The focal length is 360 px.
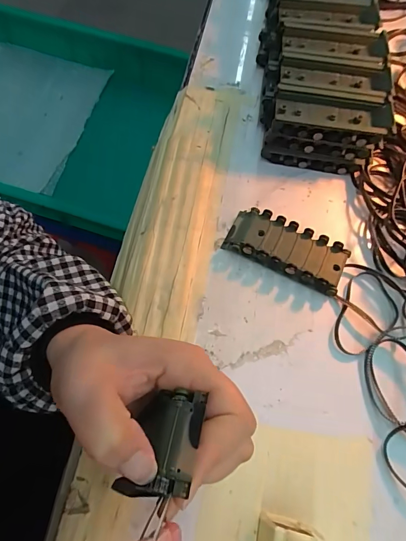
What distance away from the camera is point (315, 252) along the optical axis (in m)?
0.303

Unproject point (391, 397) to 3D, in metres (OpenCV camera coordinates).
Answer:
(0.137, 0.094, 0.276)

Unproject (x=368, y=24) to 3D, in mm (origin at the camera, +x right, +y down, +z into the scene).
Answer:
(159, -239, 365)

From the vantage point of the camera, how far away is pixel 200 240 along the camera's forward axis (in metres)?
0.308

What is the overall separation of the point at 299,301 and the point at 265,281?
0.032m

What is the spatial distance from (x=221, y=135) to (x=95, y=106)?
0.398 metres

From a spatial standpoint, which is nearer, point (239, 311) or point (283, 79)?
point (239, 311)

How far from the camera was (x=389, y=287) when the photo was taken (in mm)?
308

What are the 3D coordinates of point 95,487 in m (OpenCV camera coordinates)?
(-0.071, 0.143, 0.228)

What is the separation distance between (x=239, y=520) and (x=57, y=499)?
11.9 centimetres

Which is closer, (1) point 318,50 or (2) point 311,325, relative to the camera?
(2) point 311,325

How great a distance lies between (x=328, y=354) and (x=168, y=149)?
0.232m

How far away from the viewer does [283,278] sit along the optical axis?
306 mm

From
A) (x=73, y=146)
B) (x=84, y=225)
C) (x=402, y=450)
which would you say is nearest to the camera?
(x=402, y=450)

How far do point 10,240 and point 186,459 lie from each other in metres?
0.252

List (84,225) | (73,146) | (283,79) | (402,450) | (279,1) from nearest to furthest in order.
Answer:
(402,450) → (283,79) → (279,1) → (84,225) → (73,146)

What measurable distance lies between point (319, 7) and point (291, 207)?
22.2cm

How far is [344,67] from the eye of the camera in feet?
1.149

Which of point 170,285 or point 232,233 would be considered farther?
point 232,233

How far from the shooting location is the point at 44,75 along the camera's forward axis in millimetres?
650

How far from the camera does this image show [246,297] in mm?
295

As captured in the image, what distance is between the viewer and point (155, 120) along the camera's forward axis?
636mm

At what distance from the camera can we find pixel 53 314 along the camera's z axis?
20.5 cm
